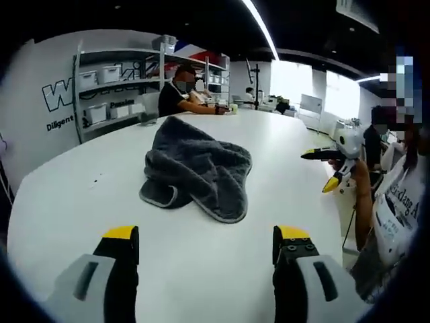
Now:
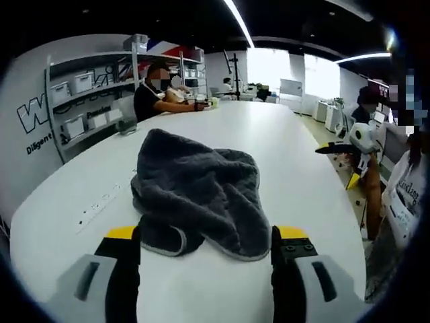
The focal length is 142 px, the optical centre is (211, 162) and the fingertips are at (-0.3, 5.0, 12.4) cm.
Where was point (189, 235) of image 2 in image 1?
[180, 193]
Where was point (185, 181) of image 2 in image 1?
[187, 157]
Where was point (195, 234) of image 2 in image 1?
[186, 194]
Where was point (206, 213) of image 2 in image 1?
[196, 176]
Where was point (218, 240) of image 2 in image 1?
[201, 198]
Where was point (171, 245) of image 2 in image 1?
[164, 198]
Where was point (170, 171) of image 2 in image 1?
[177, 148]
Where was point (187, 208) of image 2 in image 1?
[183, 171]
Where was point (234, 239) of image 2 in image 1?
[213, 200]
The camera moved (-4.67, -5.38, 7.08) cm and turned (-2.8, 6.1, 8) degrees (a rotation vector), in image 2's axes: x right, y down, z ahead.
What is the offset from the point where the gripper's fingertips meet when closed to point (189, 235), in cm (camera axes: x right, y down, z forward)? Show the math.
Same point in image 1: (180, 193)
Lens distortion: too large to triangulate
Estimated depth: about 19.4 cm
Right of the camera: about -3.3 cm
Down from the camera: about 11.1 cm
From the fingertips = (right, down, depth) - fingertips = (-3.3, 11.1, 19.4) - (-0.3, 5.0, 12.4) = (-3.0, 6.1, 7.0) cm
Would closing now pinch that exact spot? no
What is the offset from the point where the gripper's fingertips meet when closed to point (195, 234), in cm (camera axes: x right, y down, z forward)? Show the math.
Same point in image 1: (186, 194)
Lens distortion: too large to triangulate
Estimated depth: about 19.9 cm
Right of the camera: about -2.4 cm
Down from the camera: about 11.0 cm
From the fingertips = (right, down, depth) - fingertips = (-2.4, 11.0, 19.9) - (-0.3, 5.0, 12.4) = (-2.1, 6.0, 7.5) cm
Would closing now pinch that exact spot? no
